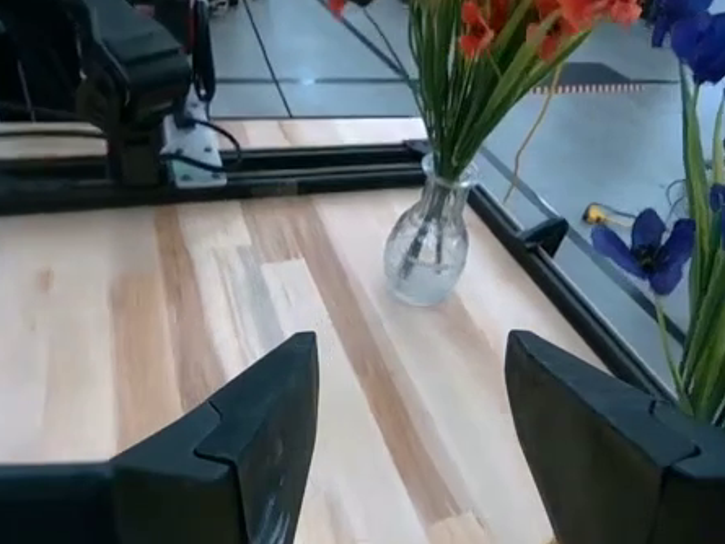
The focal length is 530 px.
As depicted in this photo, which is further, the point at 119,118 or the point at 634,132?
the point at 634,132

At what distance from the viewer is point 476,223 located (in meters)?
0.614

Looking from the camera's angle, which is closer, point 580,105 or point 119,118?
point 119,118

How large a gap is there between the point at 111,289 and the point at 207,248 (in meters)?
0.095

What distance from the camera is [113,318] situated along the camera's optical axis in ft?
1.401

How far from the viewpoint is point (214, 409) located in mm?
71

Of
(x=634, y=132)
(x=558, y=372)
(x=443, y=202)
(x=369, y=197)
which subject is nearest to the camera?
(x=558, y=372)

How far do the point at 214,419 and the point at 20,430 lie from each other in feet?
1.164

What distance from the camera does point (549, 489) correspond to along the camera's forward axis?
8.6 centimetres

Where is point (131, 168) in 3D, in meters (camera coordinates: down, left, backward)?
(-0.102, 0.228, -0.514)

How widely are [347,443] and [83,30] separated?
407mm

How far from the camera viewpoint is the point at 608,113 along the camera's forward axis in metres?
3.314

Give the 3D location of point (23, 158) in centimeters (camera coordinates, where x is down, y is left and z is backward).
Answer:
(-12.0, 35.8, -54.9)

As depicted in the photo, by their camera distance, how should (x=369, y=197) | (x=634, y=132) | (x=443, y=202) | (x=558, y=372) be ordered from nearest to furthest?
1. (x=558, y=372)
2. (x=443, y=202)
3. (x=369, y=197)
4. (x=634, y=132)

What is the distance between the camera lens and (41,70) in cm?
79.5

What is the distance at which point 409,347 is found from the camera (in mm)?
455

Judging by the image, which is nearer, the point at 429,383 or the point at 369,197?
the point at 429,383

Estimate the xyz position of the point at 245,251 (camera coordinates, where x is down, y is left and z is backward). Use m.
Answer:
(-0.020, 0.114, -0.512)

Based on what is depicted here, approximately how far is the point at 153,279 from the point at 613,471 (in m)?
0.455

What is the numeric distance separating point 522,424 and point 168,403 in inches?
13.19

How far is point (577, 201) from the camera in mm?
2419

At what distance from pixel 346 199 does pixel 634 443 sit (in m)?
0.557

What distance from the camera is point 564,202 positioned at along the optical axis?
7.831 feet
